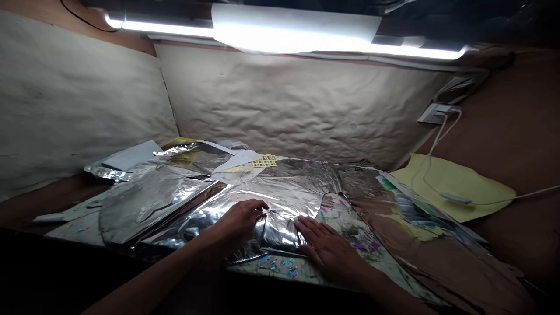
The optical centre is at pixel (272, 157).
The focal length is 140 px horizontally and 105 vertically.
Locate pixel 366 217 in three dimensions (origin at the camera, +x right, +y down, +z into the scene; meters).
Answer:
(0.288, 0.245, 0.422)

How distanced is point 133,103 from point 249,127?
0.43 meters

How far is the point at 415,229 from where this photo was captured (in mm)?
406

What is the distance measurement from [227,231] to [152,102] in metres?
0.70

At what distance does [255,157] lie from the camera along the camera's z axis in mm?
716

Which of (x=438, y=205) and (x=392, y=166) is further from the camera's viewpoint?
(x=392, y=166)

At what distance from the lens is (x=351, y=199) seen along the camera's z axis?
0.49 metres

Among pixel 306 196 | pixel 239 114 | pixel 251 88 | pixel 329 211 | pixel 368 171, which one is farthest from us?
pixel 368 171

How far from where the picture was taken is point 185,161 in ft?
2.10

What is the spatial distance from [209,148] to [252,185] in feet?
1.26

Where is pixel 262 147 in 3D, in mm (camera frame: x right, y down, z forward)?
(-61, -72, 741)

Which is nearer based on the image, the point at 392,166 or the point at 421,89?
the point at 421,89

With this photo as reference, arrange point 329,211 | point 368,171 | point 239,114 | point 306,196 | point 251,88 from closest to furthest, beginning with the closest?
point 329,211
point 306,196
point 251,88
point 239,114
point 368,171

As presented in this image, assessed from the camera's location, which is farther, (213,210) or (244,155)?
(244,155)

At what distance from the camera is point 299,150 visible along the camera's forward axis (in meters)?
0.72

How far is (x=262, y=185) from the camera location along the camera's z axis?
20.17 inches

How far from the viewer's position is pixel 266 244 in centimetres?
30.5

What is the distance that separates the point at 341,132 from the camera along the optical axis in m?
0.63

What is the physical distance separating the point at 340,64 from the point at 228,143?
622 mm

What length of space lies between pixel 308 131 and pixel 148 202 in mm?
667

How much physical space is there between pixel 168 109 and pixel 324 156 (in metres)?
0.82

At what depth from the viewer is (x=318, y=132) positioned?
2.109 feet

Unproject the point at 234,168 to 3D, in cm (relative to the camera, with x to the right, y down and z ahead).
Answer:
(-16.6, 6.5, 58.6)
